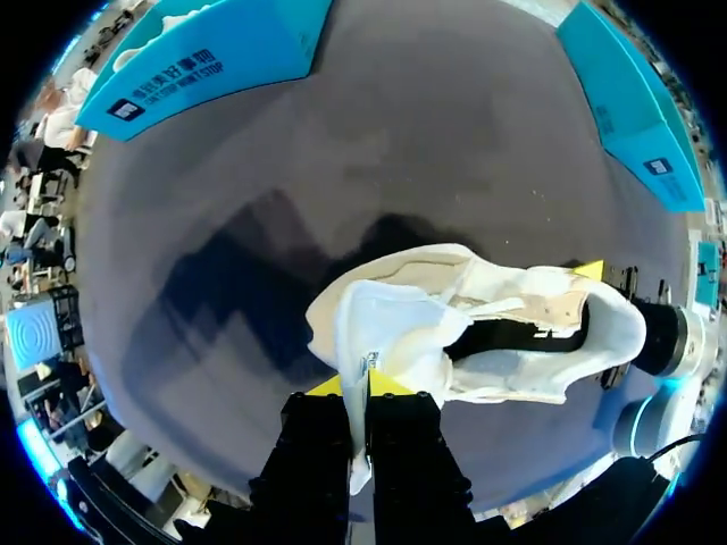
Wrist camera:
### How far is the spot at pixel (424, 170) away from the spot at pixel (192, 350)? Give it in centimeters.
32.3 cm.

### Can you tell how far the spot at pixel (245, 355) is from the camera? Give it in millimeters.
225 mm.

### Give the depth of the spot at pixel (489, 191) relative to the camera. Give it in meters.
0.194 m.

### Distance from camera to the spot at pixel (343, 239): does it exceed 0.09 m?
Yes.

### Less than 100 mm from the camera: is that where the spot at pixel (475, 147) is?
No.

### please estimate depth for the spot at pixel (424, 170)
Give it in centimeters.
19.6 cm.

